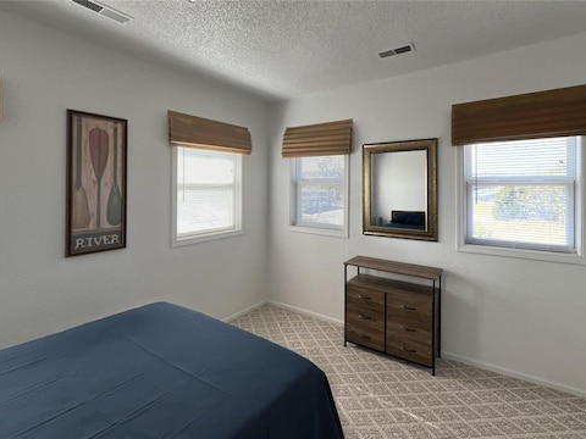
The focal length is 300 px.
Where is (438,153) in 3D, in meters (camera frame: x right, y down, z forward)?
(1.39, -0.63, 2.65)

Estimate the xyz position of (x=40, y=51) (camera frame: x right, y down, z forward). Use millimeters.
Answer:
(-1758, -1190, 2361)

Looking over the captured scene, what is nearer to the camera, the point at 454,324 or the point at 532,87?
the point at 532,87

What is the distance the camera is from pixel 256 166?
3983mm

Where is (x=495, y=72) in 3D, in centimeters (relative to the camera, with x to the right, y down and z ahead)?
(172, -125, 233)

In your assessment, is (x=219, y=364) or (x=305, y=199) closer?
(x=219, y=364)

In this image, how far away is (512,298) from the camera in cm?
229

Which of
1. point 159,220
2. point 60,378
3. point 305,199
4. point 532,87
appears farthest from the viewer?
point 305,199

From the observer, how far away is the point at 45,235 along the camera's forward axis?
95.7 inches

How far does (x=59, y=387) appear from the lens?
1418mm

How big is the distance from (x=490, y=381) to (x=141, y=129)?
12.3 feet

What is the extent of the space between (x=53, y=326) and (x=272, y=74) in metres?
2.82

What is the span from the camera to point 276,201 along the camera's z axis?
406 centimetres

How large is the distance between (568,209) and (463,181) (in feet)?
2.64

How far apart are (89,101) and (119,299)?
5.41ft

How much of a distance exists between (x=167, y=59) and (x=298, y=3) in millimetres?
1480

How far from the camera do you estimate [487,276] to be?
2.41 m

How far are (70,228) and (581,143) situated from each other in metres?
3.94

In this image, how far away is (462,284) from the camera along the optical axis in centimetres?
255

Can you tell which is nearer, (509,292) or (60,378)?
(60,378)

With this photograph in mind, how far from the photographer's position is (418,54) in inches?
95.3

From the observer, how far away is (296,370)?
142 centimetres

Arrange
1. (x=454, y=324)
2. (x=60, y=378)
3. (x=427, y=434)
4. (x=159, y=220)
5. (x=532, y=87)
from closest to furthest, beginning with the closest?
(x=60, y=378), (x=427, y=434), (x=532, y=87), (x=454, y=324), (x=159, y=220)
